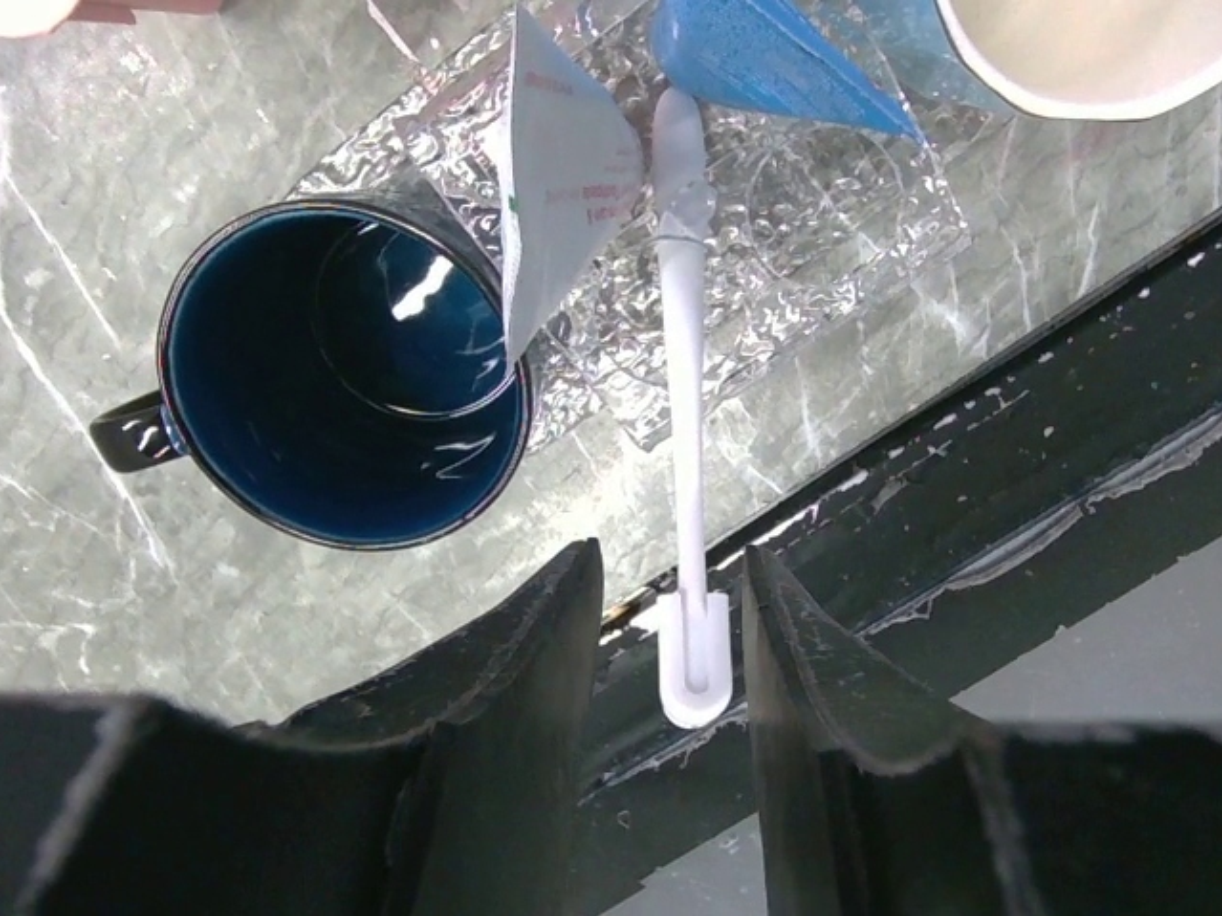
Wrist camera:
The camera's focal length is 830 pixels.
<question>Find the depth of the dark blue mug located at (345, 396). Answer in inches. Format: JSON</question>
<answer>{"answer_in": 11}</answer>
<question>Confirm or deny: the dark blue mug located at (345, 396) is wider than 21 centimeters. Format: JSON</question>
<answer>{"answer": false}</answer>
